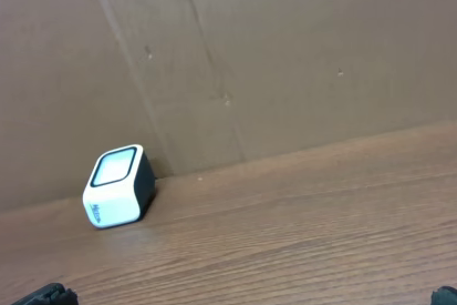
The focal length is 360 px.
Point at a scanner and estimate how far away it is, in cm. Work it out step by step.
Position in the image: (120, 187)
Opposite edges: (82, 199), (154, 175)
Size in pixels = sqrt((154 - 82)^2 + (199 - 175)^2) = 76 px
Real size ≈ 12.1 cm
Distance = focal length * real size / size in pixels = 360 * 12.1 / 76 = 57.3 cm
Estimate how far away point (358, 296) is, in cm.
31.7
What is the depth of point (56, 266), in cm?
51.3
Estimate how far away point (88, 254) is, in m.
0.519
